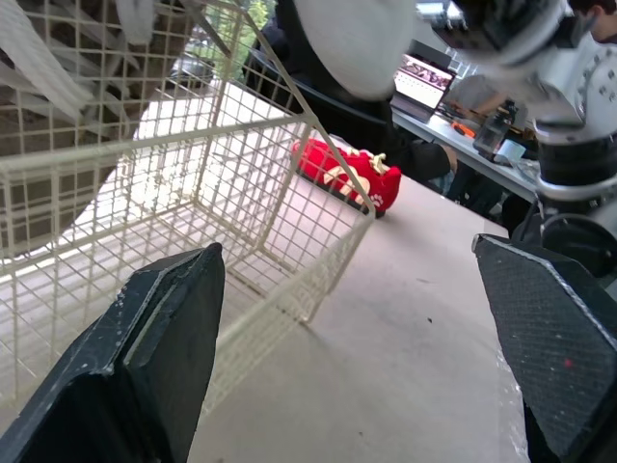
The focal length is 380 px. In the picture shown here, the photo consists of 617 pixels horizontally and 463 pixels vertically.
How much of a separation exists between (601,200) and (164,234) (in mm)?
360

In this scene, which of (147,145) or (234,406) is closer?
(147,145)

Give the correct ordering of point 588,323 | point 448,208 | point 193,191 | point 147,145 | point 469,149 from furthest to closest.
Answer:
point 469,149 > point 448,208 > point 193,191 > point 147,145 > point 588,323

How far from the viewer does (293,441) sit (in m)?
0.21

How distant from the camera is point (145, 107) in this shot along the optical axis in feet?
0.71

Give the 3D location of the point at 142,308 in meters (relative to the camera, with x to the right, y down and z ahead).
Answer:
(-0.029, 0.013, 0.065)

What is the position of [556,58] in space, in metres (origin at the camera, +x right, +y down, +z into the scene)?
(0.159, -0.113, 0.248)

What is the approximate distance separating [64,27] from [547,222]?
39.0cm

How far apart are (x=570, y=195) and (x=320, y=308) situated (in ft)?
0.76

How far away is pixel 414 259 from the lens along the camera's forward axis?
453mm

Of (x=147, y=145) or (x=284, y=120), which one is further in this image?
(x=284, y=120)

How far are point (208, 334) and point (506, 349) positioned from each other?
0.07m

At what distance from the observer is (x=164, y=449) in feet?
0.20

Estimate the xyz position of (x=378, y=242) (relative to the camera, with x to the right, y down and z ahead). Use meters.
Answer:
(0.078, 0.014, 0.458)

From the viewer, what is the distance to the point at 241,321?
166 mm

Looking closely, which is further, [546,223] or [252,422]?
[546,223]

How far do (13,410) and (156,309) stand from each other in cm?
16.6

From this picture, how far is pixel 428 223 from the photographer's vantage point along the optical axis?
560 millimetres

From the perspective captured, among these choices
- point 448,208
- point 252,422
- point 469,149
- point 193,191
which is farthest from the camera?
point 469,149

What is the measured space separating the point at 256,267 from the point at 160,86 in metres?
0.17

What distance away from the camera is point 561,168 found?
31.5 centimetres

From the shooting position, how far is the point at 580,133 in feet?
0.95

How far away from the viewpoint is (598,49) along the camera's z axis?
0.833ft
